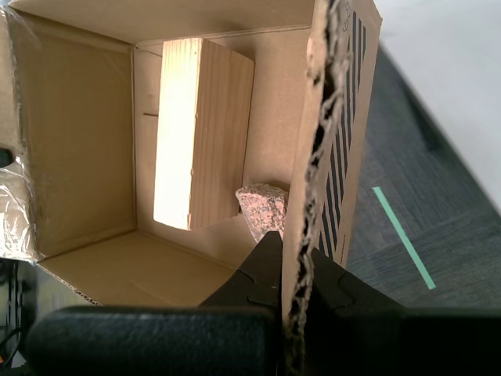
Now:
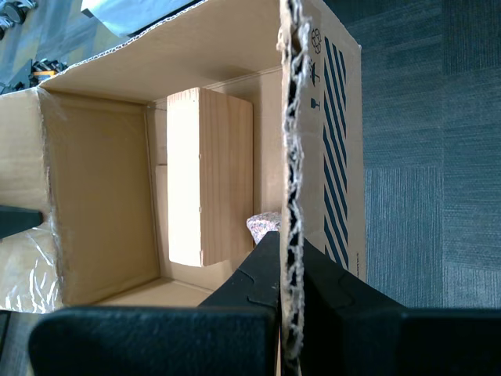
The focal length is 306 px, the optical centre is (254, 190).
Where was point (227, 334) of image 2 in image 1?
on the gripper
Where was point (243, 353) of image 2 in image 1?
on the gripper
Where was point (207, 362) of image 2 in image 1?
on the gripper
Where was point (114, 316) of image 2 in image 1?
on the gripper
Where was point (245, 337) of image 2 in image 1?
on the gripper
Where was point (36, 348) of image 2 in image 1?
on the gripper
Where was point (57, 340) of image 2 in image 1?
on the gripper
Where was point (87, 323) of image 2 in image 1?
on the gripper
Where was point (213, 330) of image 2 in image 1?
on the gripper
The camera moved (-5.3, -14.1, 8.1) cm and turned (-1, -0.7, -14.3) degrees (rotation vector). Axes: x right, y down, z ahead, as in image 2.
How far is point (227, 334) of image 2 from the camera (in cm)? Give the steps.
In image 1: it moves with the camera, so can't triangulate
Depth ≈ 3.6 cm
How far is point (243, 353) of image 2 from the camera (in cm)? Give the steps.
In image 1: it moves with the camera, so can't triangulate
Depth ≈ 3.7 cm
